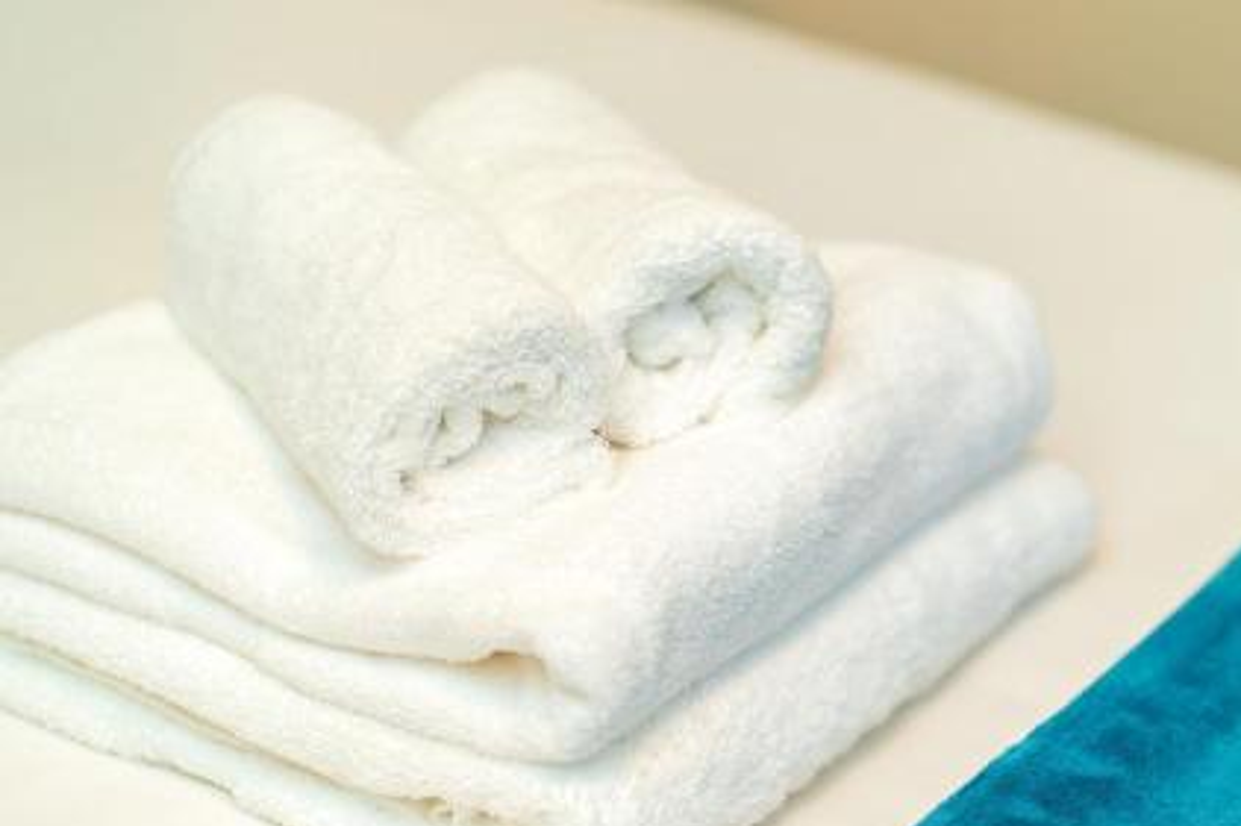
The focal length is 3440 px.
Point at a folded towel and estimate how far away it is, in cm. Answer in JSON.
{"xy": [380, 327], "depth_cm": 101.7}
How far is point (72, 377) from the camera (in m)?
1.12
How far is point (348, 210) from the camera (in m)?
1.07
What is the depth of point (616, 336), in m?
1.06
